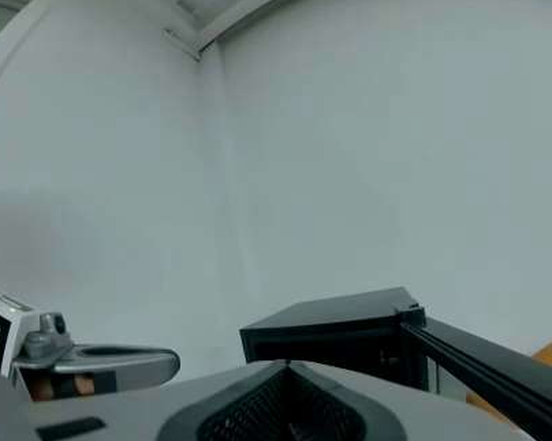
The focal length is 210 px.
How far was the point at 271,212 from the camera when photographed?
0.829m

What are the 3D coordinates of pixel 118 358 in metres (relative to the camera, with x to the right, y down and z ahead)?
(-0.129, 0.102, 0.118)

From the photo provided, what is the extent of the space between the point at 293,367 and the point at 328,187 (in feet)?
2.294

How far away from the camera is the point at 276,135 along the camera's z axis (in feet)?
2.892

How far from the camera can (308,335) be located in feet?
1.143

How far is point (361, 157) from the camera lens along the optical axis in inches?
27.15

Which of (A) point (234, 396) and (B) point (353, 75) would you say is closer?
(A) point (234, 396)

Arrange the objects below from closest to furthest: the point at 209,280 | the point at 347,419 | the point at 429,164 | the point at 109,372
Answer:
the point at 347,419 < the point at 109,372 < the point at 429,164 < the point at 209,280

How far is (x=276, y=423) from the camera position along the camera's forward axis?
70mm

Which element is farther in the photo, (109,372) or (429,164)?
(429,164)

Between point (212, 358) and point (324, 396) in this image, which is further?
point (212, 358)

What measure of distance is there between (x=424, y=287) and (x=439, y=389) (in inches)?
16.41

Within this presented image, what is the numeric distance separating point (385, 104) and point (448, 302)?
0.712 m

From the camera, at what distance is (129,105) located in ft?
2.376

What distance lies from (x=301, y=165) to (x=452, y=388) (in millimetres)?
780

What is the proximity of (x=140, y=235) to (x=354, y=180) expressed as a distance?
0.747 m

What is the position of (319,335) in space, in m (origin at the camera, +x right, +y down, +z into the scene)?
(0.080, 0.212, 0.338)

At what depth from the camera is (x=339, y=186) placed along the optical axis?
713 millimetres

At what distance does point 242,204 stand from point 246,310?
17.66 inches

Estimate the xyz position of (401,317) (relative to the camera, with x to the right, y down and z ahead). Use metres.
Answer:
(0.193, 0.143, 0.258)

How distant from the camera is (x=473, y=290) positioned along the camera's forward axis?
44.3 cm

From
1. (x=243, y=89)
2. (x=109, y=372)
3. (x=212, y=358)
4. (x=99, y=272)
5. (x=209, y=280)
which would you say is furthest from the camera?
(x=243, y=89)

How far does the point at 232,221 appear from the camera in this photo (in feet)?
2.846
